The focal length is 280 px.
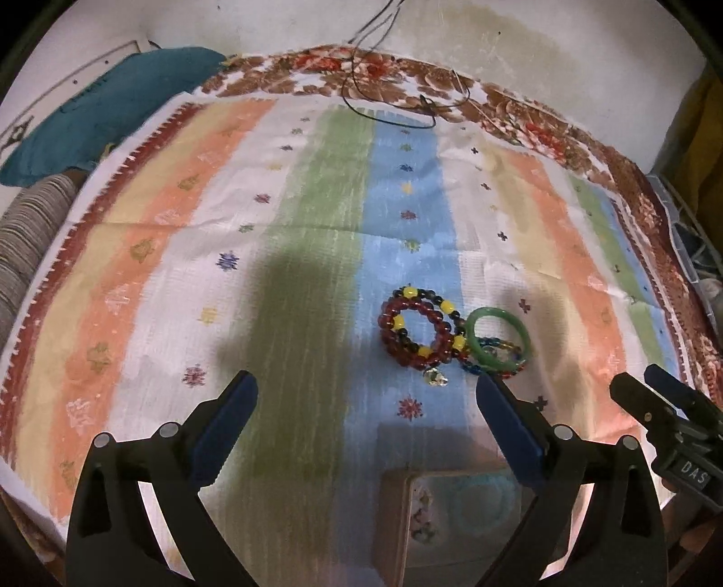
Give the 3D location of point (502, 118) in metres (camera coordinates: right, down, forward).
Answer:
(0.375, -0.496, 0.579)

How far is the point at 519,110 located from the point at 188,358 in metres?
0.95

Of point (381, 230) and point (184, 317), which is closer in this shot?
point (184, 317)

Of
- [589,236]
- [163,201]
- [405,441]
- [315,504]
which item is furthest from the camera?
[589,236]

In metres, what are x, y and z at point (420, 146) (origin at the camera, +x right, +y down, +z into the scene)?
(0.095, -0.268, 0.434)

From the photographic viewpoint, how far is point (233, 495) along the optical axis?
151 mm

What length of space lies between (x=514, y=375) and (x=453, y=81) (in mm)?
783

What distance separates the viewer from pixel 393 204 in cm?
34.2

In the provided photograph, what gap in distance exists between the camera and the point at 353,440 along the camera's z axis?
7.76 inches

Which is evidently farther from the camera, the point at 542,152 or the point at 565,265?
the point at 542,152

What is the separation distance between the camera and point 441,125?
1.669ft

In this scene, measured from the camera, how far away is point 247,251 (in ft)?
0.88

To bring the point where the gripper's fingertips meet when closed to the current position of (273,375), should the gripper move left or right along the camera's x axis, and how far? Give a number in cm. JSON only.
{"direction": "left", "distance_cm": 7.5}

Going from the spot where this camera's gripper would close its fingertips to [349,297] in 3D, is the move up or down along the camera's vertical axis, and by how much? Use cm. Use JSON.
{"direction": "up", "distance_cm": 3.5}

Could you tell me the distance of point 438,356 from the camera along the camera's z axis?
0.25 meters

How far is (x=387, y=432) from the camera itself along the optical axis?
206 millimetres

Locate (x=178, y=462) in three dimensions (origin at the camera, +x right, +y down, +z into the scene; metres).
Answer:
(-0.050, 0.043, 0.051)

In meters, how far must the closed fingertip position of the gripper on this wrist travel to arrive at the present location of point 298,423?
0.10

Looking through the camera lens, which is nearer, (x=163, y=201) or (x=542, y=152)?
(x=163, y=201)

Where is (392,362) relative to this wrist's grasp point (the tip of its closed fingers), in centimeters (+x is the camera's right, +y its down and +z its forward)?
(2.3, 2.2, 10.8)

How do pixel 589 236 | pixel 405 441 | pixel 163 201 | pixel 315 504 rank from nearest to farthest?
pixel 315 504
pixel 405 441
pixel 163 201
pixel 589 236

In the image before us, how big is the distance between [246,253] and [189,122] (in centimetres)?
43.6

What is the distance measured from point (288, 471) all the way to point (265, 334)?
0.384 ft

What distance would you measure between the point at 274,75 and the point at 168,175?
0.45m

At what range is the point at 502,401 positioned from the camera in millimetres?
86

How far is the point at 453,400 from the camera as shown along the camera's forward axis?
0.23 meters

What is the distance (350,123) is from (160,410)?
0.52 m
